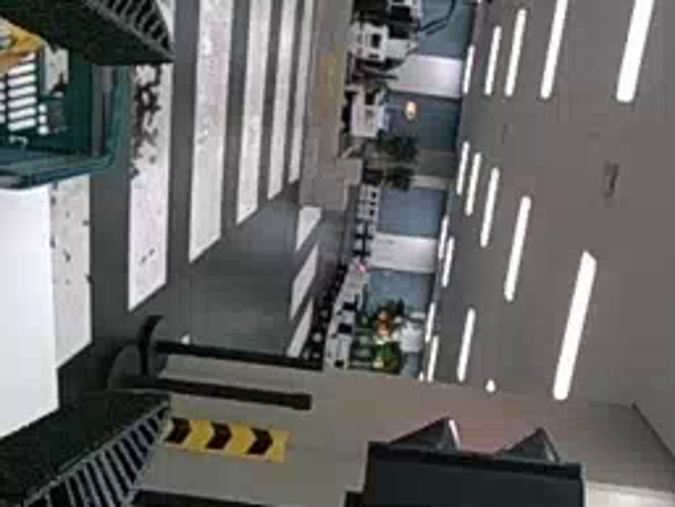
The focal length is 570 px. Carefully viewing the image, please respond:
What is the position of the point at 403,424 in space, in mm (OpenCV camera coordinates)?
(333, 855, 2873)

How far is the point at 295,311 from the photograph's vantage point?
7.543 metres

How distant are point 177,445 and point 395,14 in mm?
8231

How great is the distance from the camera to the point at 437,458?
1867 millimetres

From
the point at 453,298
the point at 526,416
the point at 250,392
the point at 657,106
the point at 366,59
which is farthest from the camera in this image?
the point at 453,298

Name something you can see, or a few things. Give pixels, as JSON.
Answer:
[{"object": "crate", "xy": [27, 158]}]

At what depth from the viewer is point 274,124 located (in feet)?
16.560

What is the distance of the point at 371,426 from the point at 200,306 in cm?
147.8

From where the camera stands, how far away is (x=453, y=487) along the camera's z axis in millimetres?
1842

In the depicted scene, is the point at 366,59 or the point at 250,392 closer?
the point at 250,392

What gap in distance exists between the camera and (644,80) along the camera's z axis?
3.580 m

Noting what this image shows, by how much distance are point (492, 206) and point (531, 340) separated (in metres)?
3.396

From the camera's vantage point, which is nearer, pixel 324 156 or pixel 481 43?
pixel 324 156

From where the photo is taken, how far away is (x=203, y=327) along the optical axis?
385.5cm

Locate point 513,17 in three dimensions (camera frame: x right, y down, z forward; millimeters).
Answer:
(2761, -3720, 8576)

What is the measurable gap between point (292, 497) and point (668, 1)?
3.621 meters

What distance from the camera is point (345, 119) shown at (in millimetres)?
9032

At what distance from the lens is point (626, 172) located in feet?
12.160
